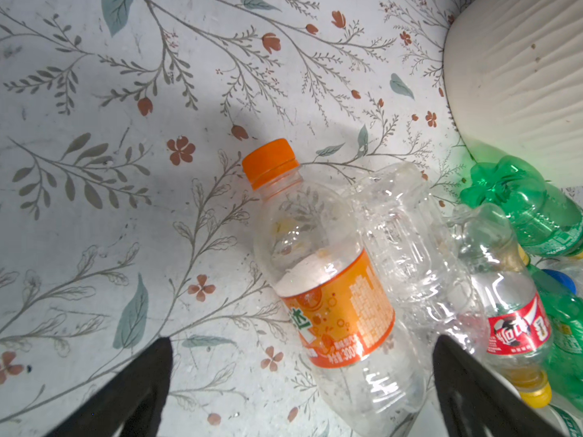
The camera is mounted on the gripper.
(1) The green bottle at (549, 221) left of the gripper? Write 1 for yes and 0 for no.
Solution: 0
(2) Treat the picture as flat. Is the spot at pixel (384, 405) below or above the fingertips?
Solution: below
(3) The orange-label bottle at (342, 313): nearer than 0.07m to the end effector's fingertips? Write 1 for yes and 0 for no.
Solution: 1
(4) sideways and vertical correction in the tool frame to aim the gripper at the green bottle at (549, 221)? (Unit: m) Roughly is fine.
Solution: 0.22m right, 0.03m down
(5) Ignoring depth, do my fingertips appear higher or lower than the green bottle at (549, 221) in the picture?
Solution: lower
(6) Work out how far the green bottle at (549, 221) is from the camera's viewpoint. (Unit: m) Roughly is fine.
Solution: approx. 0.24m
